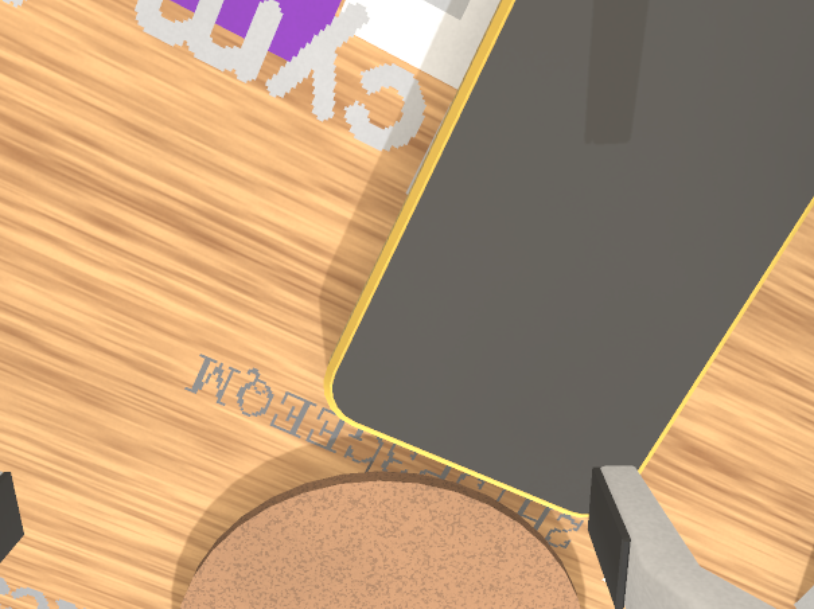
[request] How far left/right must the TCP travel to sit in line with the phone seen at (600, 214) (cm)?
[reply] Right 5.6 centimetres
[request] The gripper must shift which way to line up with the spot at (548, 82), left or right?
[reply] Right
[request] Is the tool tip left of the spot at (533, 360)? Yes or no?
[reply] Yes
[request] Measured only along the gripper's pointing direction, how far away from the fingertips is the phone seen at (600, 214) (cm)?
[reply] 2.6 centimetres
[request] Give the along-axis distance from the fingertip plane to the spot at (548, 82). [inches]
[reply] 1.0 inches
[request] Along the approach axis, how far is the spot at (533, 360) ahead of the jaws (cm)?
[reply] 2.5 centimetres
